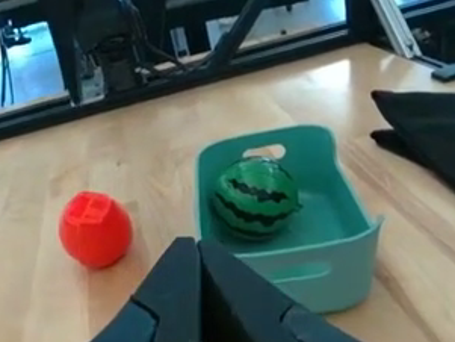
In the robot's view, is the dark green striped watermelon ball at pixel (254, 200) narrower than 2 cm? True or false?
false
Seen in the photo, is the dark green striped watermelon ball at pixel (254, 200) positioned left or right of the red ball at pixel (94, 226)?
right
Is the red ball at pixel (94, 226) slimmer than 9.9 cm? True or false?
true
